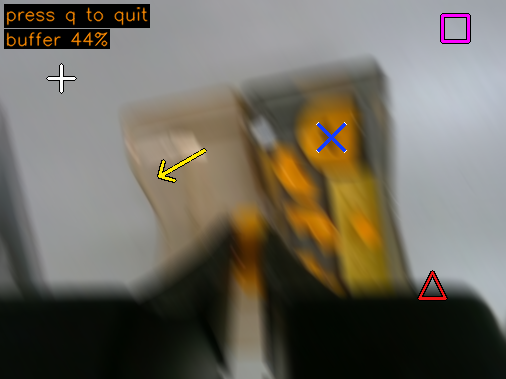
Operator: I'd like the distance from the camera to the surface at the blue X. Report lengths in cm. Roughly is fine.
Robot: 24
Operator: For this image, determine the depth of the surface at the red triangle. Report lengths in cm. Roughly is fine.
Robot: 24
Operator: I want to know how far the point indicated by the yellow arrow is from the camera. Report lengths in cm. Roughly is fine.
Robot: 25
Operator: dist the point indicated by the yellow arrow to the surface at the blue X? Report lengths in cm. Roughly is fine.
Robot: 13
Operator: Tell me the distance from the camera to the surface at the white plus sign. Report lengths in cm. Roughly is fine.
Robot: 30
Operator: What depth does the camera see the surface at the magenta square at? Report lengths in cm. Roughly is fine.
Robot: 23
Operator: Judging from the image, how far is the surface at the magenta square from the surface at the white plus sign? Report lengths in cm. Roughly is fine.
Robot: 32
